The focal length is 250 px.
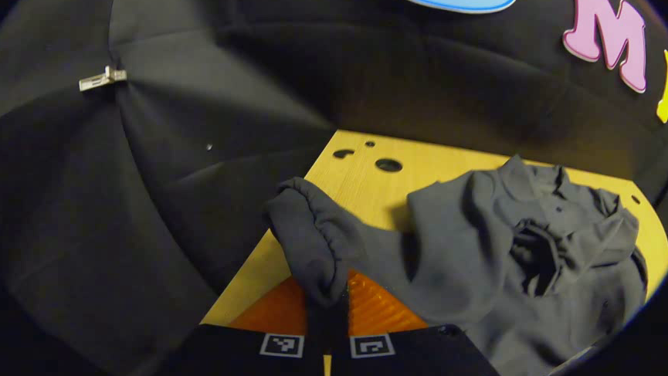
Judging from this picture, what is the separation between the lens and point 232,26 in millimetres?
359

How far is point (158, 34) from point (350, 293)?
1.859 ft

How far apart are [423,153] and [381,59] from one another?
0.799ft

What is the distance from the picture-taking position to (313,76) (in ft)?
1.504

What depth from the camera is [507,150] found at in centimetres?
48.7

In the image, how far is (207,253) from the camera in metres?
0.573

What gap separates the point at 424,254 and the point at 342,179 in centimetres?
22.0

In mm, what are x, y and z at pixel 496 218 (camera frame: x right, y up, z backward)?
(220, -54, -282)

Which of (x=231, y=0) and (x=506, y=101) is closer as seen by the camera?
(x=231, y=0)

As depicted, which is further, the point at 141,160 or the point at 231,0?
the point at 141,160

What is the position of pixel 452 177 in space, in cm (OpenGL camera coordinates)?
(22.9, 1.7, -43.8)

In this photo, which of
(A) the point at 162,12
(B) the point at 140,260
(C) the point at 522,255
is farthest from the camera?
(B) the point at 140,260

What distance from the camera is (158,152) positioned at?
0.420m

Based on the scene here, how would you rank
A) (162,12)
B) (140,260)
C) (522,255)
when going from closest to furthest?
1. (522,255)
2. (162,12)
3. (140,260)

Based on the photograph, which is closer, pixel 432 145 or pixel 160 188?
pixel 160 188

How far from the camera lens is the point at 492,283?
0.213 metres

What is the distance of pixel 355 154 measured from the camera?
50.1cm

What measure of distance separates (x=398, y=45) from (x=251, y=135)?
37.5 centimetres

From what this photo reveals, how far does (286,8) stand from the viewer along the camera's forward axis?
32.6cm

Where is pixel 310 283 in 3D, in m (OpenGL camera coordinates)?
(-0.011, -0.055, -0.116)

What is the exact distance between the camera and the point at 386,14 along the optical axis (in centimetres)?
31.1

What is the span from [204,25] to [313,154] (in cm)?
43.3

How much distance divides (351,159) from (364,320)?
419 mm
